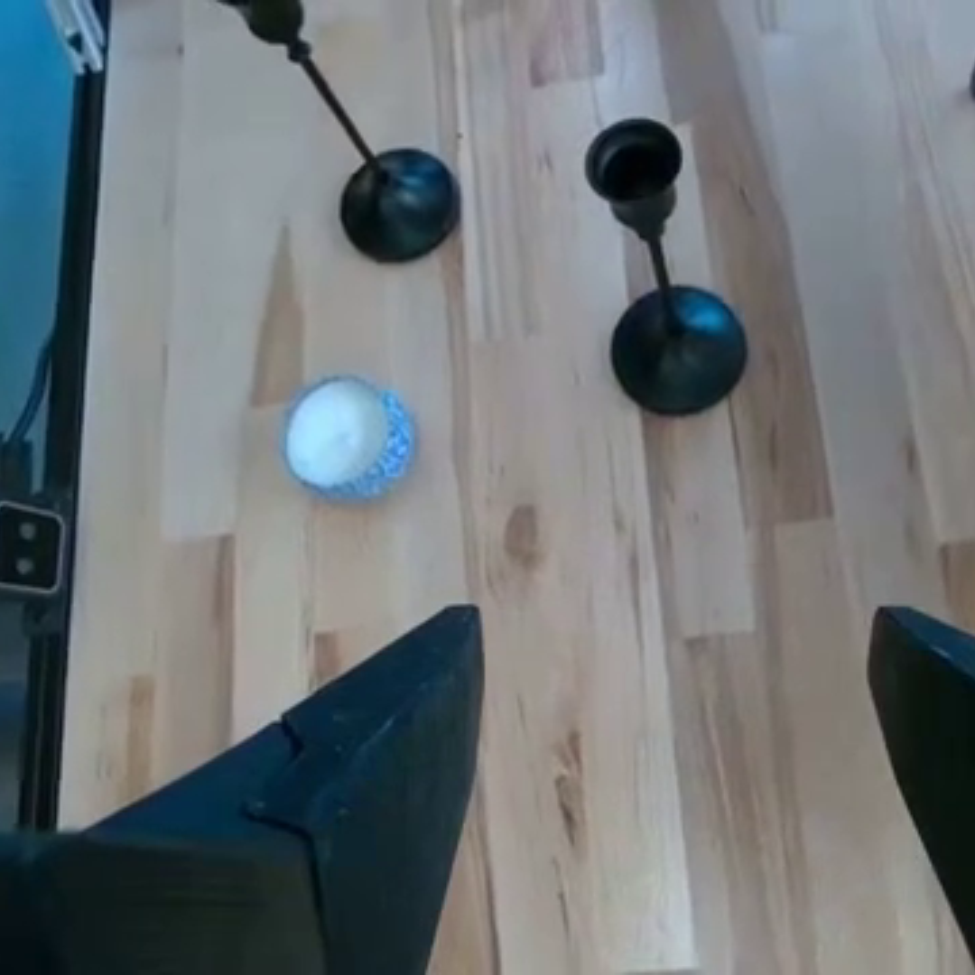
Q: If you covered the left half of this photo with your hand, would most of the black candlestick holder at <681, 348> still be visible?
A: Yes.
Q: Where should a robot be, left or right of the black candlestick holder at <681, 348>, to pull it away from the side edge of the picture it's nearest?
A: Left.
